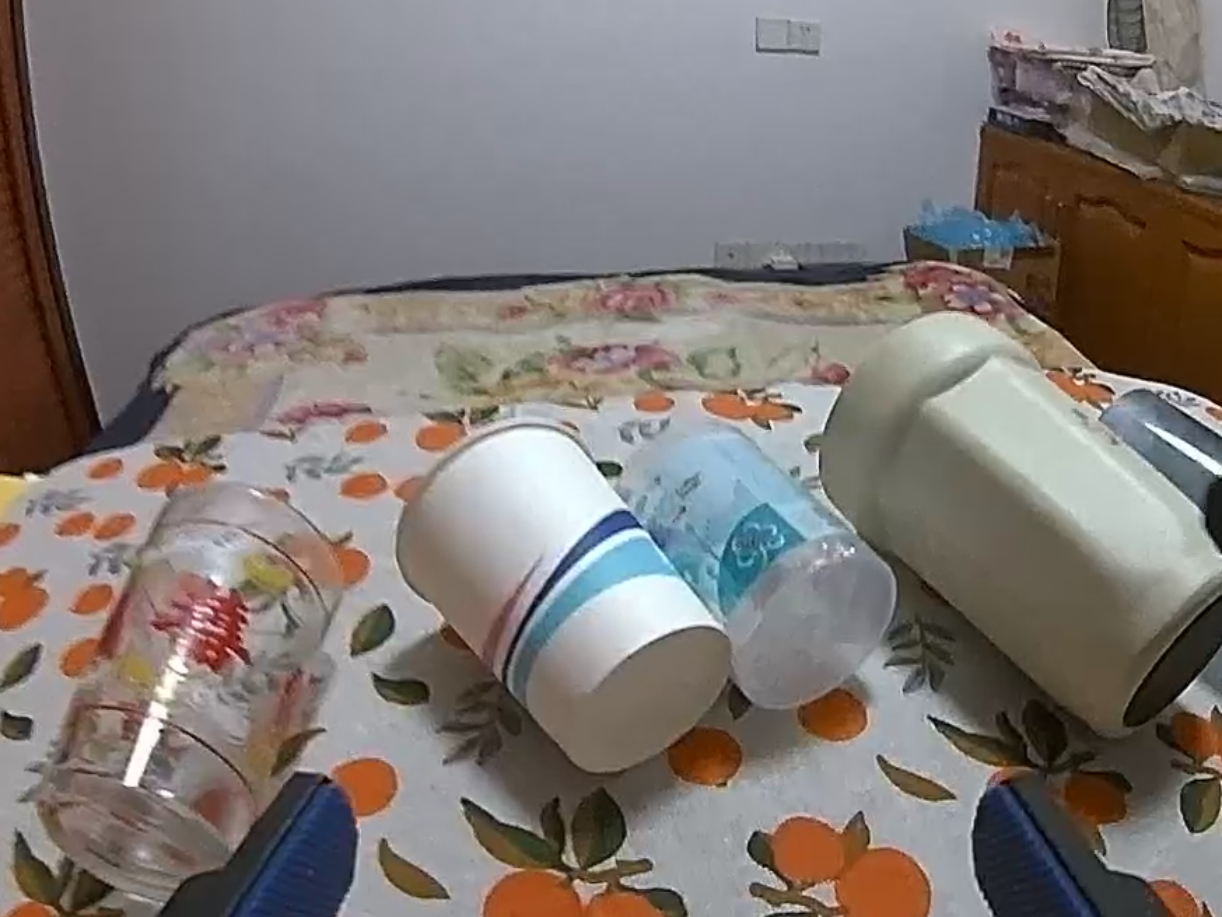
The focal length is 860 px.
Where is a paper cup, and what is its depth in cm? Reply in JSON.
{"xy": [515, 534], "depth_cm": 22.1}
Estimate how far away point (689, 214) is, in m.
2.111
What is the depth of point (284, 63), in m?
1.652
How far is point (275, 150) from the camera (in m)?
1.766
